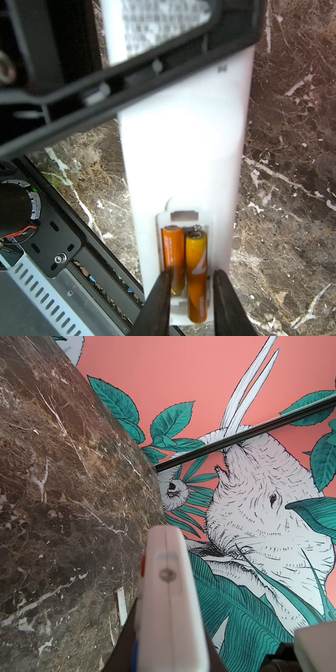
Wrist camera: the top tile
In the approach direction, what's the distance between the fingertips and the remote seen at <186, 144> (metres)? approx. 0.006 metres
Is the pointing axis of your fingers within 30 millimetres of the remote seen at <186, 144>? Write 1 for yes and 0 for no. 0
